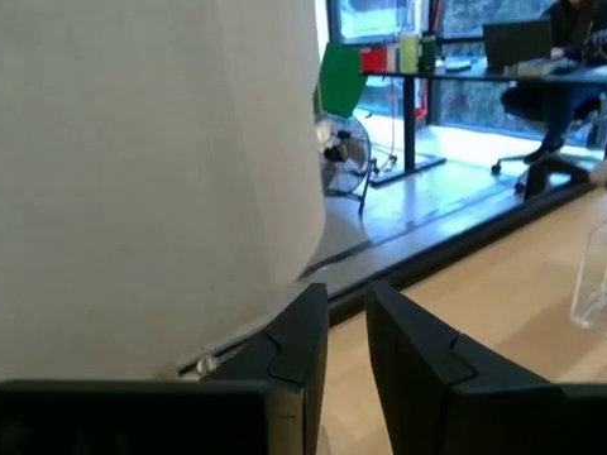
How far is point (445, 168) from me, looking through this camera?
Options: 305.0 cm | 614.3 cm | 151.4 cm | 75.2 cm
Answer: 305.0 cm
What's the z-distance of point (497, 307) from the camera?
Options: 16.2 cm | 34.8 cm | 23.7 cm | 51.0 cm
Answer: 34.8 cm
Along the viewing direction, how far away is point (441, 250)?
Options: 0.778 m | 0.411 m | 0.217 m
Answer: 0.411 m
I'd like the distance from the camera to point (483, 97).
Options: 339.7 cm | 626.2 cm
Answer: 339.7 cm
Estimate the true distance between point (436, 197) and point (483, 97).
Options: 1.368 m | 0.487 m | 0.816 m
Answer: 1.368 m
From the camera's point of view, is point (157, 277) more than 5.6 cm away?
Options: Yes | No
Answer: Yes
